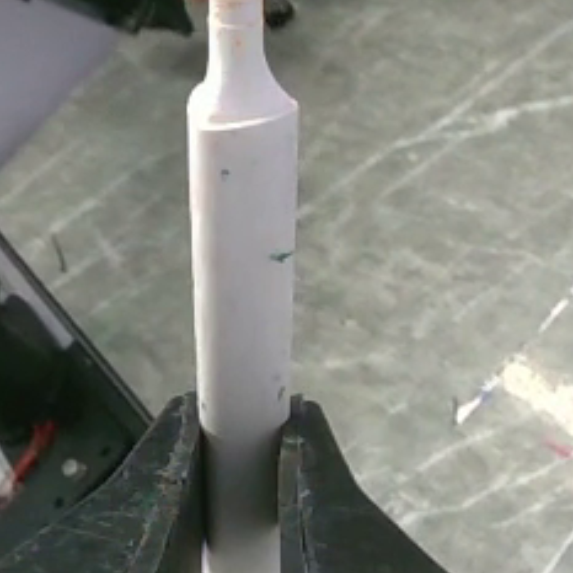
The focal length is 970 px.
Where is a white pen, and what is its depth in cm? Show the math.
Position in the image: (239, 308)
Opposite edges: (193, 272), (293, 272)
Size in the image = 293 - 193 = 100 px
True size ≈ 1.2 cm
Depth = focal length · true size / size in the image = 970 · 1.2 / 100 = 11.6 cm
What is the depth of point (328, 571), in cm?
8.2
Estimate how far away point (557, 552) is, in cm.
40.7
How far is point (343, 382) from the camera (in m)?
0.514
